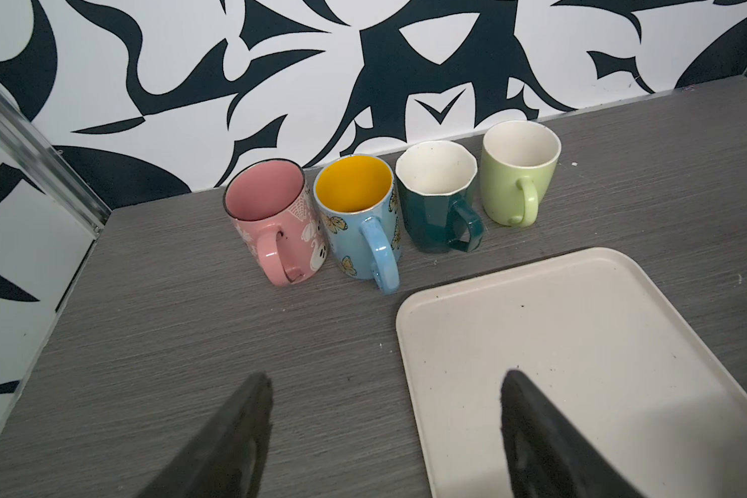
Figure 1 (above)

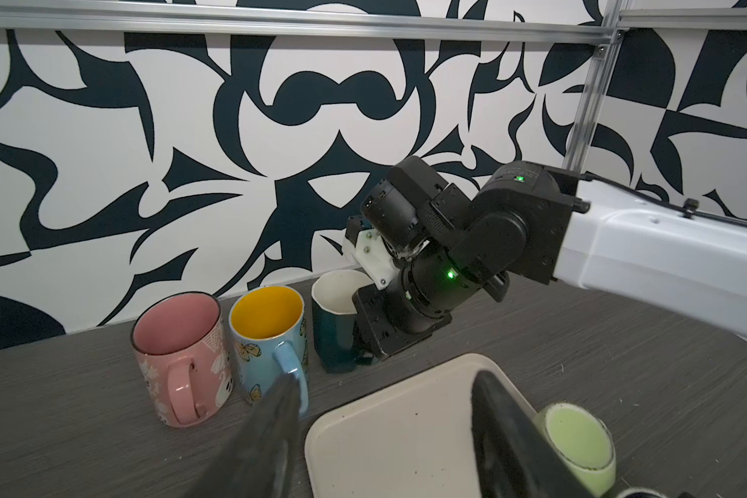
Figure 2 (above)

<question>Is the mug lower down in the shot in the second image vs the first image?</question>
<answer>yes</answer>
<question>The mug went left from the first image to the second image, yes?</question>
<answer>yes</answer>
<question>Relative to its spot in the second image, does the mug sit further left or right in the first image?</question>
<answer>right</answer>
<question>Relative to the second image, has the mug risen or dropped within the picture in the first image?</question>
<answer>risen</answer>
